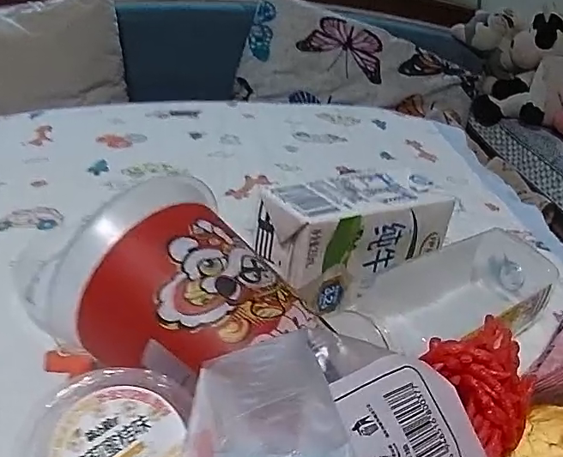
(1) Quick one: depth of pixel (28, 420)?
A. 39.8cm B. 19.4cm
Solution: B. 19.4cm
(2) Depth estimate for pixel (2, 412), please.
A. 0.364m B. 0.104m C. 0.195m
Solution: C. 0.195m
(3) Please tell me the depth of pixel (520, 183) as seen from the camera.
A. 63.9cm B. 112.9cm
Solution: B. 112.9cm
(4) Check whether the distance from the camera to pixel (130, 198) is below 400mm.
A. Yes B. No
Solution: A. Yes
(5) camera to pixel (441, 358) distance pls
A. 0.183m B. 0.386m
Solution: A. 0.183m
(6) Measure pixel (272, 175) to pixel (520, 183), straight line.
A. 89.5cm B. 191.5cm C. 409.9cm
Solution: A. 89.5cm
